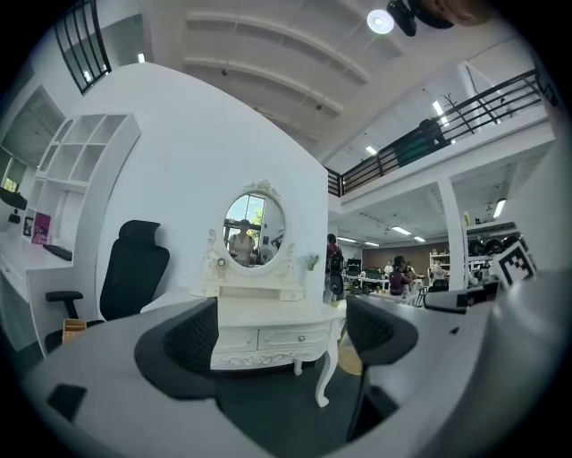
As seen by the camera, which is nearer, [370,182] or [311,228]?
[311,228]

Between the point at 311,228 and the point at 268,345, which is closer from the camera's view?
the point at 268,345

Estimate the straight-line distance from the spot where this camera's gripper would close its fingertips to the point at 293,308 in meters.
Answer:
0.751

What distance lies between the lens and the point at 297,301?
34.43 inches

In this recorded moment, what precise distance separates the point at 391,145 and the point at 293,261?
3.803 meters

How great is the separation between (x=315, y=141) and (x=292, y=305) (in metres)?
6.236

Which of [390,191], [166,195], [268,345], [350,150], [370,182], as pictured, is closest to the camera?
[268,345]

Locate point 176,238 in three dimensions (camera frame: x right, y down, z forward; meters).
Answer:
(-0.740, 0.051, 0.766)

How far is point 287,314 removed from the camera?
2.091 ft

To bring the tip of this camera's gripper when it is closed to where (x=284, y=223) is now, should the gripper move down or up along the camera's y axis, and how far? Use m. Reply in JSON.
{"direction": "up", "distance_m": 0.115}

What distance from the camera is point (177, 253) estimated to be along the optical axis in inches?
29.72

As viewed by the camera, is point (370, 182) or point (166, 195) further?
point (370, 182)

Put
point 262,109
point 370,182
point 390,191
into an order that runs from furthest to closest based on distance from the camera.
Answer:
point 262,109
point 370,182
point 390,191

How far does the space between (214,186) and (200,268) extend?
1.933ft

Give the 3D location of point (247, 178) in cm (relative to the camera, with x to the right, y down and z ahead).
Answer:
(-30.8, -41.5, 100.7)

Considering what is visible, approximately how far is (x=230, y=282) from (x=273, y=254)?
38.0 cm

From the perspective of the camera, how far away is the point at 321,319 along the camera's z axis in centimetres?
60.6

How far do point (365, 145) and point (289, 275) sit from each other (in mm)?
6334

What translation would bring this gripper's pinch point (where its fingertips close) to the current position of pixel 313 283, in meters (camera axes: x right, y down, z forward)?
(0.211, 0.368, 0.923)

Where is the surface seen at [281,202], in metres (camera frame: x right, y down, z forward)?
(-0.033, -0.228, 1.076)

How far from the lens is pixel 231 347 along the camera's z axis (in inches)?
17.42

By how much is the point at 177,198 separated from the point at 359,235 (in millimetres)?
6130

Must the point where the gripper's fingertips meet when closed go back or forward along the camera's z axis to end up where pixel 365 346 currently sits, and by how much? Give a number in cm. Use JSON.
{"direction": "back", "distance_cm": 5.5}

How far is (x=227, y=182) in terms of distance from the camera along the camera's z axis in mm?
941

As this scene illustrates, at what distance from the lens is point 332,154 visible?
4569 mm

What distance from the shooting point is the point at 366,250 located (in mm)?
5962

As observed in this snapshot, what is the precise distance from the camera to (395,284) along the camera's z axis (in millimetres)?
2342
